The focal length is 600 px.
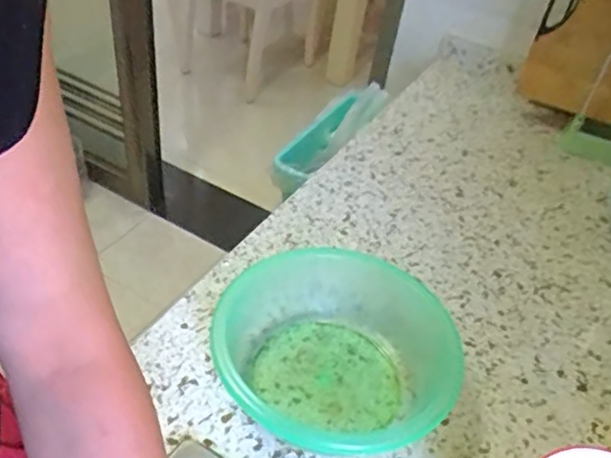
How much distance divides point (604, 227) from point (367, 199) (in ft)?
1.035

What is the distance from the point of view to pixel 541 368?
2.094 ft

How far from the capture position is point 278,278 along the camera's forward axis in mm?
684

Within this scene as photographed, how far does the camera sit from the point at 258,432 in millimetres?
535

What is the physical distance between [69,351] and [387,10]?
1.081 m

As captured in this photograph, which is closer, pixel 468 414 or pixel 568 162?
pixel 468 414

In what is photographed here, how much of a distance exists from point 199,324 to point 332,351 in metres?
0.143

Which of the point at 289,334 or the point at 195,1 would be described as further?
the point at 195,1

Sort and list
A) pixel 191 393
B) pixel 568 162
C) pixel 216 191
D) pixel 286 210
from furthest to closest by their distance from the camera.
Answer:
1. pixel 216 191
2. pixel 568 162
3. pixel 286 210
4. pixel 191 393

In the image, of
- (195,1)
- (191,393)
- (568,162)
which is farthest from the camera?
(195,1)

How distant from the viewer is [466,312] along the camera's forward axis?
68.5cm

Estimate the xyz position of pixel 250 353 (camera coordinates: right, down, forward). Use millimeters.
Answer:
(-57, 129, 607)

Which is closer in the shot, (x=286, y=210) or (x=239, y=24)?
(x=286, y=210)

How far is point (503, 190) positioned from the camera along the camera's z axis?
869mm

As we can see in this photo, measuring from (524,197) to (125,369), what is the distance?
0.681 m

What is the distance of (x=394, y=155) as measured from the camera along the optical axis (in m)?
0.904

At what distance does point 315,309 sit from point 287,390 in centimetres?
10.9

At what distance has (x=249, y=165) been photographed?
2.460 m

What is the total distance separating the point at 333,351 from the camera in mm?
620

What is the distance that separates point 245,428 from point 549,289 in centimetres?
41.2

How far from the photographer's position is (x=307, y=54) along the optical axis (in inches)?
105.78

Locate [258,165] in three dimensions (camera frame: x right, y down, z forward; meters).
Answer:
(-0.195, -0.252, 2.452)

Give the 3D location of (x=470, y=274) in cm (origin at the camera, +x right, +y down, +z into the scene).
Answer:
(19.8, 5.6, 73.3)
